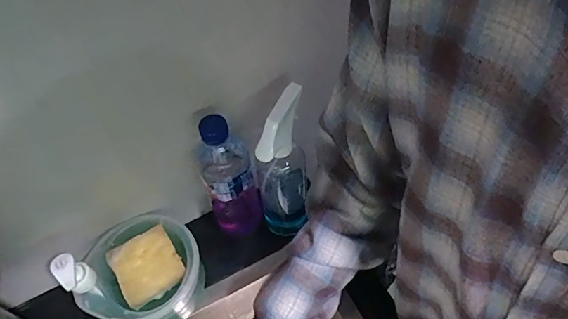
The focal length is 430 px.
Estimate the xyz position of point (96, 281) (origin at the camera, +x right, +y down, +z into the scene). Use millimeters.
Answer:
(-225, 147, 511)

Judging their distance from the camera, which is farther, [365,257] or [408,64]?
[365,257]

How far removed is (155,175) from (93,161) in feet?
0.27

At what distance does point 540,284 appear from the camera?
0.922 feet

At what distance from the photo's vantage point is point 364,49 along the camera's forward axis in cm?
34.0

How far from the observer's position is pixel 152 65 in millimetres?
421

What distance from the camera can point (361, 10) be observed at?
326 mm

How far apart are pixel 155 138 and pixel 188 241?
0.481 ft

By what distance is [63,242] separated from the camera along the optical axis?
1.789ft

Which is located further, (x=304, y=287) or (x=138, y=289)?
(x=138, y=289)

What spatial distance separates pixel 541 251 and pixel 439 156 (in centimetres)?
8.5

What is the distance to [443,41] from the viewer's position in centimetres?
26.2

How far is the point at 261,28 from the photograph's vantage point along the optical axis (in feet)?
1.57

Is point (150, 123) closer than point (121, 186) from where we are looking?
Yes

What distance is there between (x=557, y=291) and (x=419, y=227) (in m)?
0.11

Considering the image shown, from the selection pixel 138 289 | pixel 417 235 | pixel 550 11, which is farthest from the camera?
pixel 138 289

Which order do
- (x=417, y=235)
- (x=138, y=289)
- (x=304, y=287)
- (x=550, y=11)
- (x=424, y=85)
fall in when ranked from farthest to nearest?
(x=138, y=289)
(x=304, y=287)
(x=417, y=235)
(x=424, y=85)
(x=550, y=11)

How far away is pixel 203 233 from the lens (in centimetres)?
64.1

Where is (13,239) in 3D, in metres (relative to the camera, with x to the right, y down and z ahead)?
(-0.321, 0.095, 0.505)

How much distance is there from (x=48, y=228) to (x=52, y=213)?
0.02 meters

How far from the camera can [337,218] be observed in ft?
1.52

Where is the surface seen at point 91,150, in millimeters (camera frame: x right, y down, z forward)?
(-213, -10, 472)

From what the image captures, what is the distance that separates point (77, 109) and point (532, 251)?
0.40 meters
